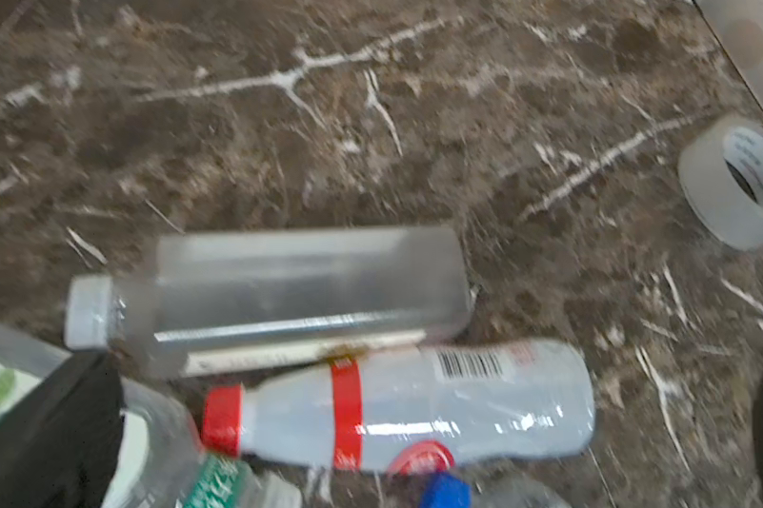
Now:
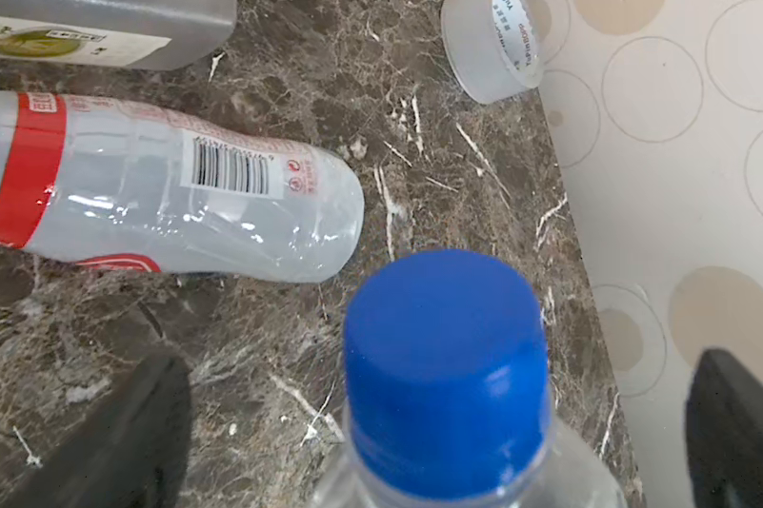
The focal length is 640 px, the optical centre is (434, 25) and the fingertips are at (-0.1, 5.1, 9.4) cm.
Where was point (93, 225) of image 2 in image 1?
[395, 440]
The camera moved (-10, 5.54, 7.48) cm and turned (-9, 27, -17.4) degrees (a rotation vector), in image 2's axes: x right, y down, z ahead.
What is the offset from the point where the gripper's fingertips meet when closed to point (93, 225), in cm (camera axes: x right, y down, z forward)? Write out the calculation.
Match in image 1: (395, 440)
Lens distortion: small, but non-square pixels can throw off triangulation
Estimated depth ≈ 20.5 cm
Right of the camera ≈ -10.9 cm
Down from the camera ≈ 6.0 cm
Offset = (right, down, depth) - fingertips = (-10.9, 6.0, 20.5) - (-0.1, 5.1, 9.4) = (-10.8, 0.9, 11.1) cm
Between the fingers? no
